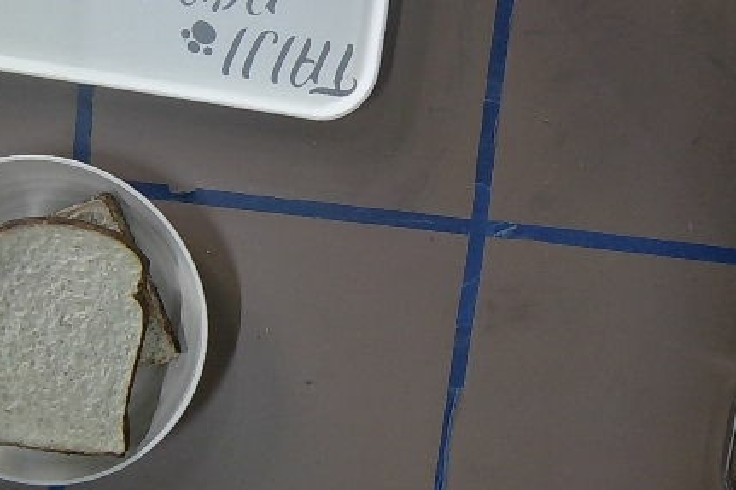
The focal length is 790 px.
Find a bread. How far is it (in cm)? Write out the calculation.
Position in the image: (48, 326)
Endpoints: (27, 446), (61, 218)
Size in the image = √((61 - 27)² + (446 - 218)²) = 231 px
Real size ≈ 13.4 cm
Distance = focal length · real size / size in the image = 790 · 13.4 / 231 = 45.8 cm
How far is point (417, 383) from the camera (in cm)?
49.7
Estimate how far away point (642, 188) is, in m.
0.481
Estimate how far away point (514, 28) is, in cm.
47.0
